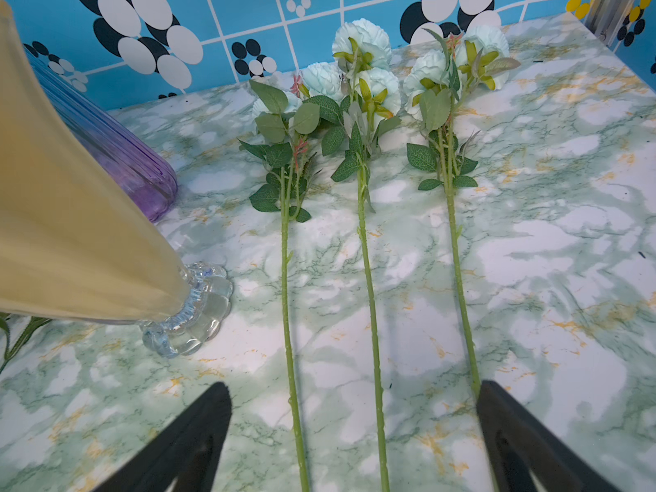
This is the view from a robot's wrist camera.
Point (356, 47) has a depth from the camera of 0.329m.
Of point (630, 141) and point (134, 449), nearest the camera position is point (134, 449).
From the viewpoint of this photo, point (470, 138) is 0.319m away.
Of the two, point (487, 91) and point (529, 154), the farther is point (487, 91).
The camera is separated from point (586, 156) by 0.279m.
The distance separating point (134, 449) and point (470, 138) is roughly 0.432m.
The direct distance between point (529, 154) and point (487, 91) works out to 0.127m.
